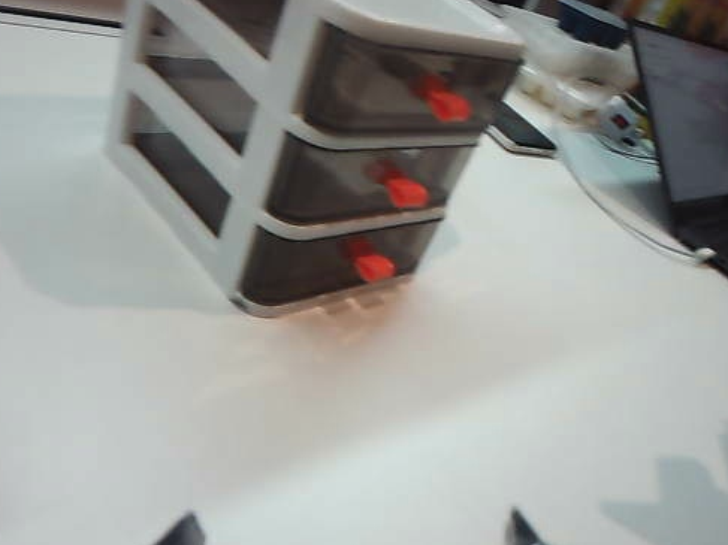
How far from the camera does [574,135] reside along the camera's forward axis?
2.637 feet

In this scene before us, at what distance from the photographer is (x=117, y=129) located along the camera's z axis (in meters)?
0.395

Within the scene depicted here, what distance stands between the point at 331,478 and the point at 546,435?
0.127 meters

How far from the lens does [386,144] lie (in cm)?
31.2

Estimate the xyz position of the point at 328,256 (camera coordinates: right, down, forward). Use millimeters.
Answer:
(-18, -8, 344)

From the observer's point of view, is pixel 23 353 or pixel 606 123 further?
pixel 606 123

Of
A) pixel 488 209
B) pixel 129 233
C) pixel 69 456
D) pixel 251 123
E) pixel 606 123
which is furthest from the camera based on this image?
pixel 606 123

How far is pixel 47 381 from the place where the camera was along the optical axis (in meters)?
0.273

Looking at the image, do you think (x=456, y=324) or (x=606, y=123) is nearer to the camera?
(x=456, y=324)

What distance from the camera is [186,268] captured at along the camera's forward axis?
355mm

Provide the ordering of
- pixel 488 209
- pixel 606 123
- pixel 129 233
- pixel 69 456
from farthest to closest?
pixel 606 123 > pixel 488 209 > pixel 129 233 > pixel 69 456

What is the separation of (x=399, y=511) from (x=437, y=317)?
0.143 meters

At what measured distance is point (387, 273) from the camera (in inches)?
14.36

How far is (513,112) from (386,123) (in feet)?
1.607

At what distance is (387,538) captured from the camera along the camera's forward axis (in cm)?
26.7

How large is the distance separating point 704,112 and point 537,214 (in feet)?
1.057

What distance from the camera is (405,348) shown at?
1.198 ft

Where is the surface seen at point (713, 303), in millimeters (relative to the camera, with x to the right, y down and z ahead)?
(298, 27, 559)

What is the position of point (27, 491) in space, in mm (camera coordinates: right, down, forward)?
(-110, 73, 236)

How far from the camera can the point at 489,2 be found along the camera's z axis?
4.443 ft

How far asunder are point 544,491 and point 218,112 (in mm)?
239

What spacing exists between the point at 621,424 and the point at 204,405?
0.759ft
